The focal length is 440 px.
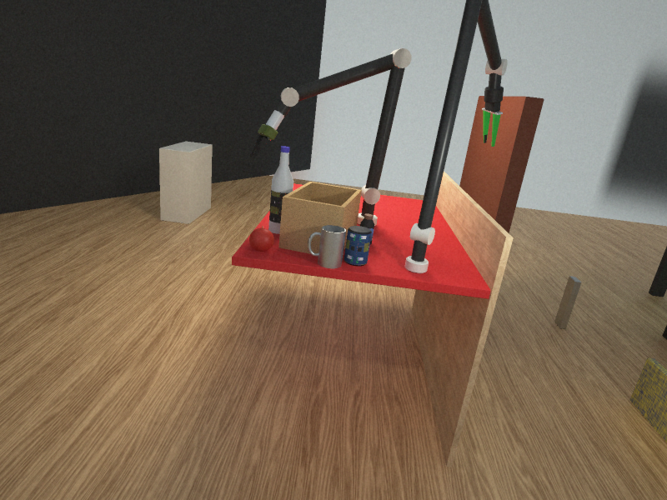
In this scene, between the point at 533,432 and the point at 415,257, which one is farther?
the point at 533,432

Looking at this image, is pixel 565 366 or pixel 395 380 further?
pixel 565 366

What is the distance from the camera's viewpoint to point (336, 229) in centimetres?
135.2

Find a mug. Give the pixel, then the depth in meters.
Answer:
(329, 246), 1.298 meters

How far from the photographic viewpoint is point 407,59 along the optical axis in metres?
1.585

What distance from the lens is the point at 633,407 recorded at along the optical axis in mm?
1965

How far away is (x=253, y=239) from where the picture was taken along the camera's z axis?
135.3cm

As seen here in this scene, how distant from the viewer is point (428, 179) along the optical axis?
51.13 inches

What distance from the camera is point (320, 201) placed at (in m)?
1.658

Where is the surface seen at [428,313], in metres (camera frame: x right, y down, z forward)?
(0.461, 0.311, 2.147)

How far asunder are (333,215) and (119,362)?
117.5 cm

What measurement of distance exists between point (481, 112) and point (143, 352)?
6.977ft

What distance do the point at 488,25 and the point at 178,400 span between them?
5.438ft

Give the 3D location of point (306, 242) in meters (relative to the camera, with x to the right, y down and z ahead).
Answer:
(-0.087, -0.023, 1.410)

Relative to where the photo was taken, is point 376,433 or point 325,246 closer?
point 325,246

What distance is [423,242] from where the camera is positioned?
1.338 m

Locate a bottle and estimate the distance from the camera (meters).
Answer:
(279,190), 1.517 meters

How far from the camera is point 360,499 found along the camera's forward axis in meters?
1.359

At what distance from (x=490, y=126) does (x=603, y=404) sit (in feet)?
4.636

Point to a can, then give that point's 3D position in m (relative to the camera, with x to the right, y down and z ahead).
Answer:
(358, 245), at (0.075, -0.014, 1.336)
